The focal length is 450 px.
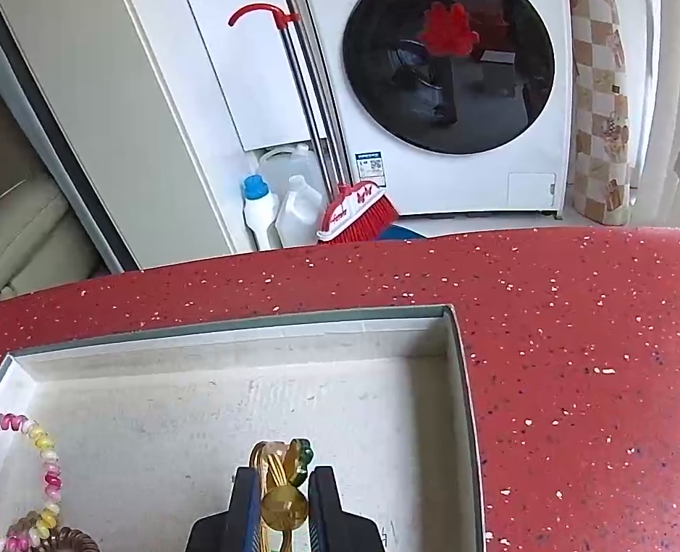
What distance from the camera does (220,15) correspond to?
0.91 metres

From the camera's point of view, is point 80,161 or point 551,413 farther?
point 80,161

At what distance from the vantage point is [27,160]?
0.99m

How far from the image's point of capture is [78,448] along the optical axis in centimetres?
21.5

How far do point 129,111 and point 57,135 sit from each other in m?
0.20

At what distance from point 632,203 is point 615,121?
255 millimetres

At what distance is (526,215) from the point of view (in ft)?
3.98

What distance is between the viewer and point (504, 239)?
29.7cm

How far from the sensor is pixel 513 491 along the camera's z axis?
0.17 metres

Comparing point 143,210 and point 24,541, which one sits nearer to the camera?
point 24,541

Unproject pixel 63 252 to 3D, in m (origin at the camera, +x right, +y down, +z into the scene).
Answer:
(-0.655, -0.085, 0.927)

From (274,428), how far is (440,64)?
97.2 centimetres

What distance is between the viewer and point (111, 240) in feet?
3.25

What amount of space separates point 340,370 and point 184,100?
2.562ft

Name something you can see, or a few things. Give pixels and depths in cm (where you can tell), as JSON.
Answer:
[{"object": "shallow white-lined tray", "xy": [221, 336], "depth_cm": 22.8}, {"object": "gold wire bangle", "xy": [284, 506]}]

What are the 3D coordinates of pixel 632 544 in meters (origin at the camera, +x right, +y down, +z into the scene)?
(0.133, 0.103, 0.135)

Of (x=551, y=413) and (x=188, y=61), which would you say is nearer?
(x=551, y=413)

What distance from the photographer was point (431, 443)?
0.19m
